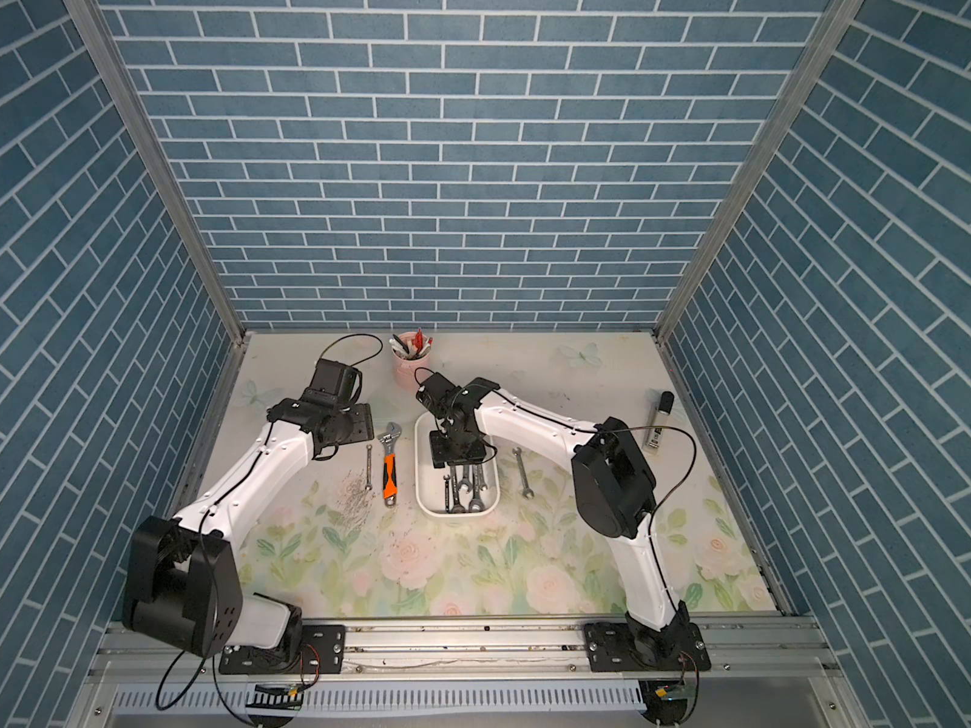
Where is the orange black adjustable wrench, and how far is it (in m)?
(393, 431), 1.017 m
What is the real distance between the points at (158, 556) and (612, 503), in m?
0.501
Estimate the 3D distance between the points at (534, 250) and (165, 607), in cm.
96.1
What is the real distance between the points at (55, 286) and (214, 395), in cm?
52.9
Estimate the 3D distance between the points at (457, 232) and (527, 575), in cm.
73.7
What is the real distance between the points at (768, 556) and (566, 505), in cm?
40.9
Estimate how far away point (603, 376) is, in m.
1.152
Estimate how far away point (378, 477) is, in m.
0.955
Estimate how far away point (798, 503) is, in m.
0.812
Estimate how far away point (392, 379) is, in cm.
112.5
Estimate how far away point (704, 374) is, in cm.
109.8
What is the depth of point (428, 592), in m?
0.814
